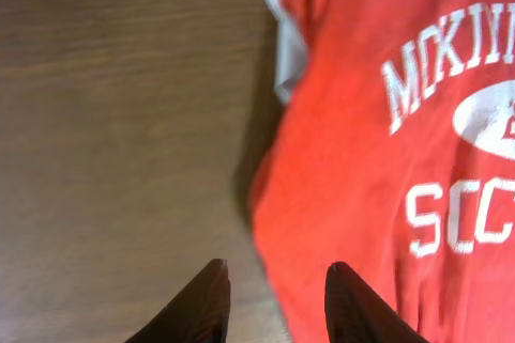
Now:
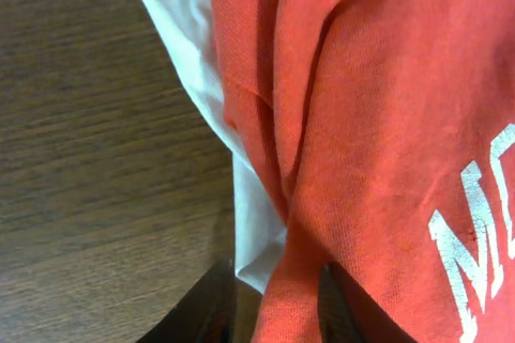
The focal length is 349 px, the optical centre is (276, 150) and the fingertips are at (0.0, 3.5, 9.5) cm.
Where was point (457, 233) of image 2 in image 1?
[396, 73]
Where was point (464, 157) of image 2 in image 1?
[405, 37]
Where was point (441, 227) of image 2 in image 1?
[387, 69]
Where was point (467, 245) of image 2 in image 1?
[401, 80]
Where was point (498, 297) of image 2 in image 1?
[415, 114]
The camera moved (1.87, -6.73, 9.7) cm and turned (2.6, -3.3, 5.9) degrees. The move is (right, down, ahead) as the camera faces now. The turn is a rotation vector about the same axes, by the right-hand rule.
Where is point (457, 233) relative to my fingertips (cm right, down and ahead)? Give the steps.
In image 1: (396, 73)
Lens distortion: small
Corrected for the turn = (396, 73) rotated by (-2.6, 3.3, -5.9) degrees = (410, 75)
Disparity in y = 75 - 233 = -158 px
Pixels from centre = 75 - 150 = -75 px
Depth = (focal length * move down - pixels from centre * move ahead) / disparity = (349 * (-6.73) - (-75) * 9.7) / (-158) = (-2348.77 - (-727.5)) / (-158) = -1621.27 / (-158) = 10.3 cm
Right of the camera = (x - centre x) * depth / focal length = (457 - 276) * 10.3 / 349 = 5.3 cm
Down from the camera = (y - centre y) * depth / focal length = (233 - 150) * 10.3 / 349 = 2.4 cm
Offset = (right, down, depth) - fingertips = (5.3, 2.4, 10.3) - (0.0, 3.5, 9.5) = (5.3, -1.1, 0.8) cm
Is that point where the fingertips would close? no
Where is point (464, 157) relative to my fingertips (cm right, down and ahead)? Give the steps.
In image 1: (405, 37)
Lens distortion: small
Corrected for the turn = (405, 37) rotated by (-2.6, 3.3, -5.9) degrees = (415, 38)
Disparity in y = 38 - 157 = -119 px
Pixels from centre = 38 - 150 = -112 px
Depth = (focal length * move down - pixels from centre * move ahead) / disparity = (349 * (-6.73) - (-112) * 9.7) / (-119) = (-2348.77 - (-1086.4)) / (-119) = -1262.37 / (-119) = 10.6 cm
Right of the camera = (x - centre x) * depth / focal length = (464 - 276) * 10.6 / 349 = 5.7 cm
Down from the camera = (y - centre y) * depth / focal length = (157 - 150) * 10.6 / 349 = 0.2 cm
Offset = (right, down, depth) - fingertips = (5.7, 0.2, 10.6) - (0.0, 3.5, 9.5) = (5.7, -3.3, 1.1) cm
Is that point where the fingertips would close? no
